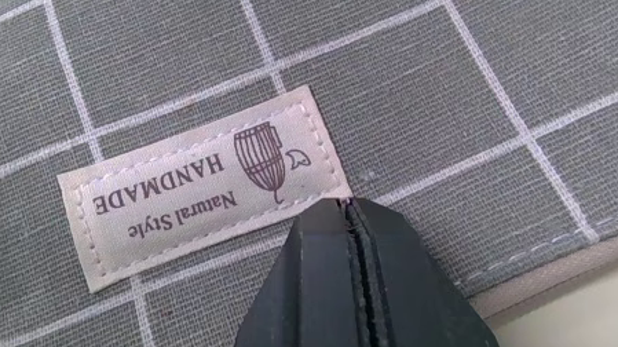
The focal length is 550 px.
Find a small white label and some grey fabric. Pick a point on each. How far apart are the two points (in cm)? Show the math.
Small white label: at (233, 176), depth ≈ 10.7 cm
Grey fabric: at (505, 33), depth ≈ 10.6 cm
Gap in the image plane ≈ 6.1 cm
Depth gap = 10.7 - 10.6 = 0.1 cm
Total distance = √(gap in the image plane² + depth gap²) = √(6.1² + 0.1²) = 6.1 cm
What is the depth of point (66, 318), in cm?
10.1
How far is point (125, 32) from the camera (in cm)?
11.9
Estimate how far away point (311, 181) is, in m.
0.10
